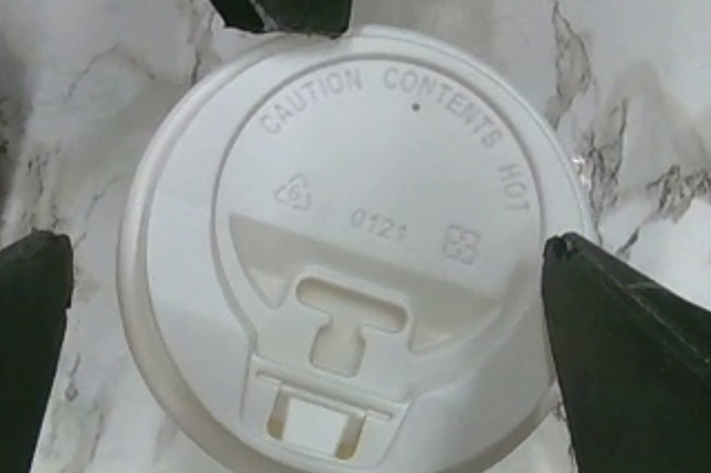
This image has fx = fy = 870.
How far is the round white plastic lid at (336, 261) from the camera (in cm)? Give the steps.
Physical size ≈ 7.3 cm
Edges: (126, 218), (540, 303)
Size in pixels = √((540 − 126)² + (303 − 218)²) = 423 px
Depth = focal length × physical size ÷ size in pixels = 870 × 7.3 ÷ 423 = 15.0 cm
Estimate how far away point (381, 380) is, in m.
0.14
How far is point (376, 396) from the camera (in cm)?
14.2
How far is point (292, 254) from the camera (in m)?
0.15
